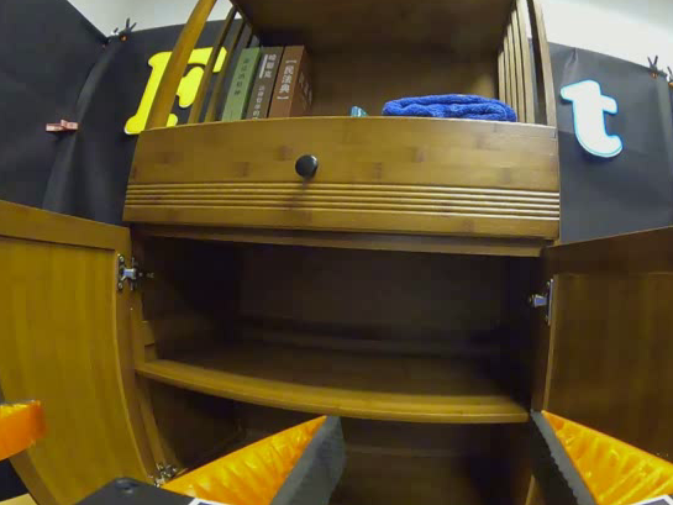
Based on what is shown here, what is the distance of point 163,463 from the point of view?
1.494 ft

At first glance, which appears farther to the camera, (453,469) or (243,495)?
(453,469)

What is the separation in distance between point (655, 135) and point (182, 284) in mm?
1334

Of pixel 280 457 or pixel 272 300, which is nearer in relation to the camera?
pixel 280 457

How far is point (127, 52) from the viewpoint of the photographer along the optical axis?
0.865m

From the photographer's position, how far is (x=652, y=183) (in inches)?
33.89

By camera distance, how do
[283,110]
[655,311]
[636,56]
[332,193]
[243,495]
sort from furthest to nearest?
[636,56] > [283,110] > [332,193] > [655,311] > [243,495]

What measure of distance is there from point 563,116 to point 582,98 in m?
0.113

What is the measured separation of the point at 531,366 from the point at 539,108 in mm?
371

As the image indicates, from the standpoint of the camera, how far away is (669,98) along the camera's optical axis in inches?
35.03

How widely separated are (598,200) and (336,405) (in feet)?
2.894

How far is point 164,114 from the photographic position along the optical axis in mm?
480

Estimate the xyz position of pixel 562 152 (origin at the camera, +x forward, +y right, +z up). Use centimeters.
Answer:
(87.9, 58.0, 30.2)

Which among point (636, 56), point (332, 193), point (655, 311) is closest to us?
point (655, 311)

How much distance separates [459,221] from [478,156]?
0.083 meters

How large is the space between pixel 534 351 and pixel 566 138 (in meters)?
0.777

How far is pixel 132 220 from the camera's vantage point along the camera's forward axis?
1.415 feet

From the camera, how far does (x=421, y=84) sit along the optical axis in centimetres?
76.6

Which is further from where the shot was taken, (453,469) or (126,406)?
(453,469)

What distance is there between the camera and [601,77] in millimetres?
921

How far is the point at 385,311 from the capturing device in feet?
2.403

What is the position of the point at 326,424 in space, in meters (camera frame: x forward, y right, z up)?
(0.152, -0.008, -0.081)

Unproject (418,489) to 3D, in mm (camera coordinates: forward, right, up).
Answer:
(616, 121, -513)
